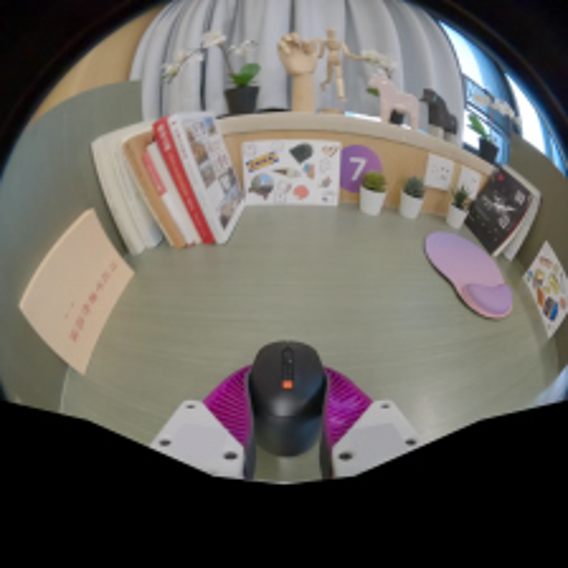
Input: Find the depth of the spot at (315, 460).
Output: Approx. 15.2 cm.
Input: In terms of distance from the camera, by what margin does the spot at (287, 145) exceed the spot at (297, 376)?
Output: Approx. 28.2 cm.
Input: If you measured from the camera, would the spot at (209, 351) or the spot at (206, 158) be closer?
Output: The spot at (209, 351).
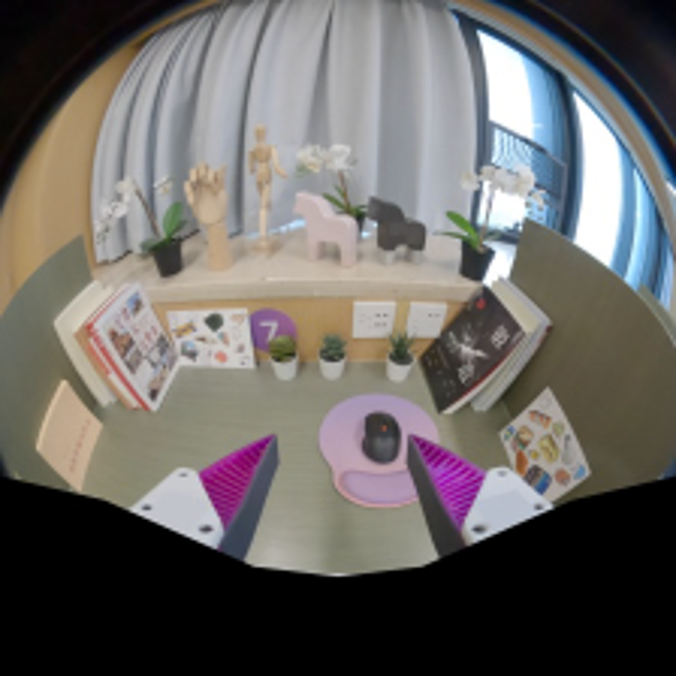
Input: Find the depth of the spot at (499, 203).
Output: Approx. 92.5 cm.
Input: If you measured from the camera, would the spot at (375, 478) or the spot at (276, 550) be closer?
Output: The spot at (276, 550).
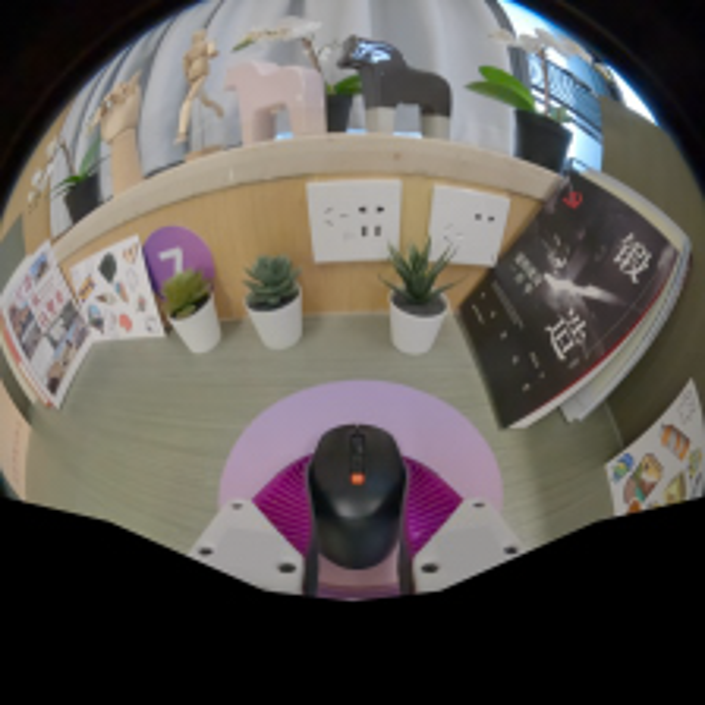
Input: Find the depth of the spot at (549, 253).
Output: Approx. 20.7 cm.
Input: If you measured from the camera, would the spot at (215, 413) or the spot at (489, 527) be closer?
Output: The spot at (489, 527).
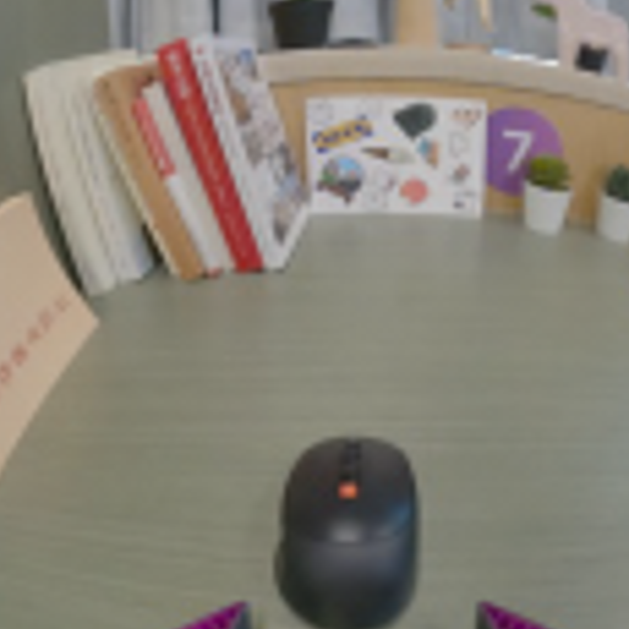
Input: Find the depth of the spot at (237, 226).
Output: Approx. 44.6 cm.
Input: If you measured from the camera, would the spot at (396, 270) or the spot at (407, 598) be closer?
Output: The spot at (407, 598).
